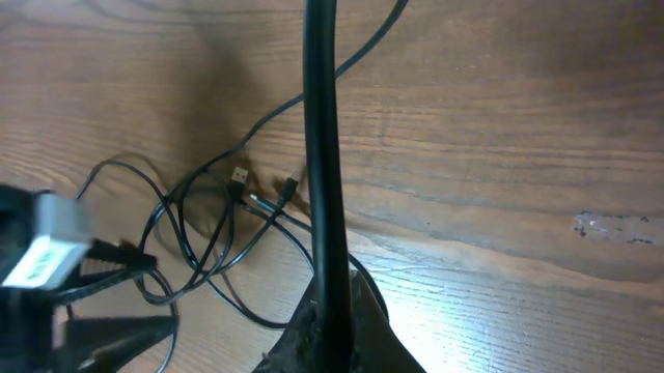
**Could you estimate how far the surface at column 609, row 336 is from the camera in inches? Round it.**
approximately 8 in

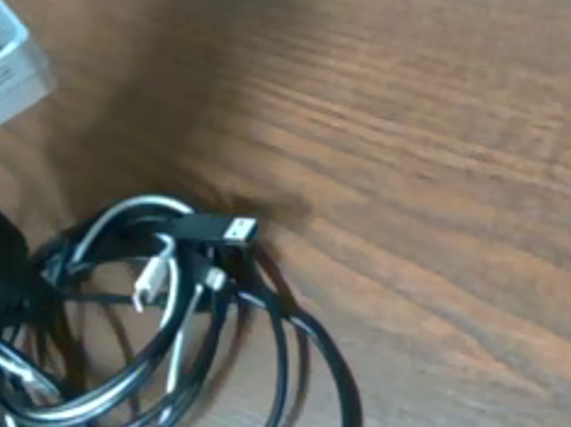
**Could you estimate how far the surface at column 562, row 369 is from the camera in inches? Round it.**
approximately 12 in

